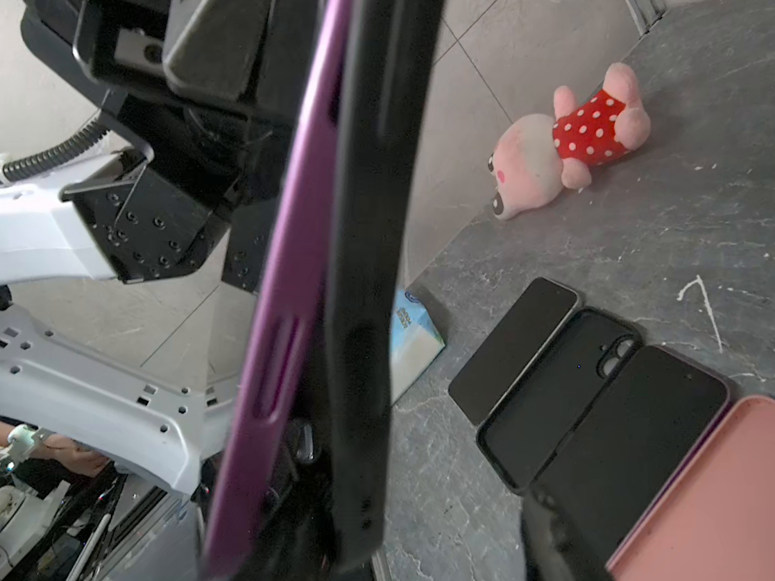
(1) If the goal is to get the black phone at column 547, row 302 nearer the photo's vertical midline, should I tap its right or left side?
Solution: right
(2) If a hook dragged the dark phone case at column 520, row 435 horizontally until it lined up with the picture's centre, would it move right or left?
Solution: left
